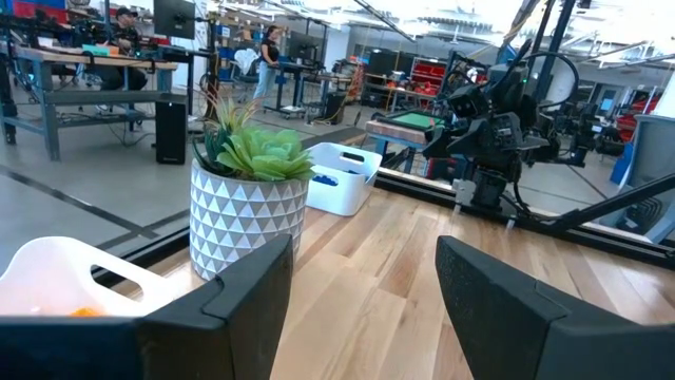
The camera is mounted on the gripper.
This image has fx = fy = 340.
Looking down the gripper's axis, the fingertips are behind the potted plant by 0.23 metres.
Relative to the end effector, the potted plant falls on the left.
